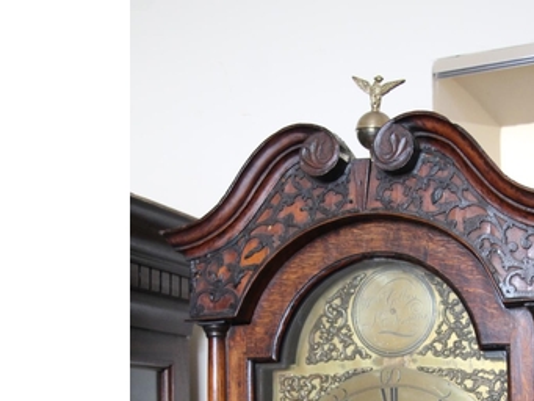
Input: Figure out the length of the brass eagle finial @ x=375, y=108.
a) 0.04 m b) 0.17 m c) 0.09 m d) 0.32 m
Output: c) 0.09 m
